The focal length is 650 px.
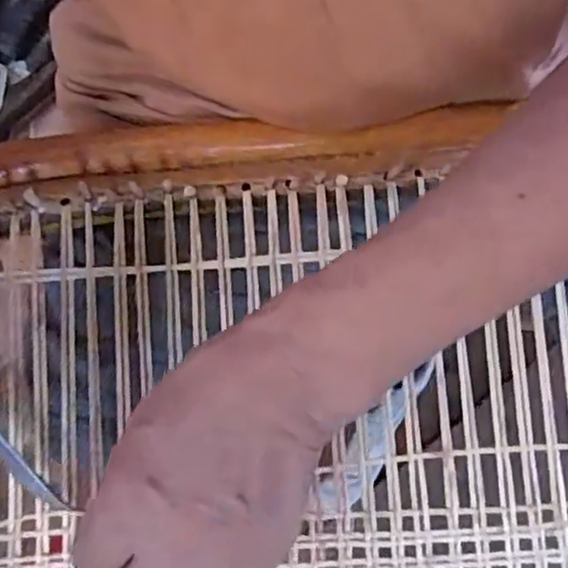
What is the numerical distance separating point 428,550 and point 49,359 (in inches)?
7.91

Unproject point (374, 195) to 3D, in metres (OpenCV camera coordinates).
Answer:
(0.046, -0.045, 0.338)

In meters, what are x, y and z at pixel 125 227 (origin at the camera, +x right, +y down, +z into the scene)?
(-0.081, -0.028, 0.329)

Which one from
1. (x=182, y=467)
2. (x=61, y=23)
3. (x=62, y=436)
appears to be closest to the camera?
(x=182, y=467)

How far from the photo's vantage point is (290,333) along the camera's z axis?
0.789 feet

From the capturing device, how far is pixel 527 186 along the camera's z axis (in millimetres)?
231

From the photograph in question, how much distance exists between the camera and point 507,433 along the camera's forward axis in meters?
0.32

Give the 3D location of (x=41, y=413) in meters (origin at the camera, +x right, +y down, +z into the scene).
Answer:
(-0.115, 0.061, 0.304)

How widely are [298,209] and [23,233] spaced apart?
0.452 feet

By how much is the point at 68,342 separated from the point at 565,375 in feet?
0.80

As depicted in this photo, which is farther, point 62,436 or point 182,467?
point 62,436

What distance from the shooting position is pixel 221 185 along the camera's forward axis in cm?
33.9

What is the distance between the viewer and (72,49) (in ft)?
1.26

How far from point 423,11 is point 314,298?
131 mm

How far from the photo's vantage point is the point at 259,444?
0.24 metres

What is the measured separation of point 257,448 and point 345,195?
0.498 ft

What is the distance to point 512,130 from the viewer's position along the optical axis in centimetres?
24.4

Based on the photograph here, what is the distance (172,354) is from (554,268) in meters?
0.18

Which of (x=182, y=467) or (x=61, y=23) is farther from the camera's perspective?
(x=61, y=23)

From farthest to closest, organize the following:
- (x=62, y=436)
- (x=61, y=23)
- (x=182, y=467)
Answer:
1. (x=61, y=23)
2. (x=62, y=436)
3. (x=182, y=467)

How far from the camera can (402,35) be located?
11.01 inches

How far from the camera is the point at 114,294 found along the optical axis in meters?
0.32
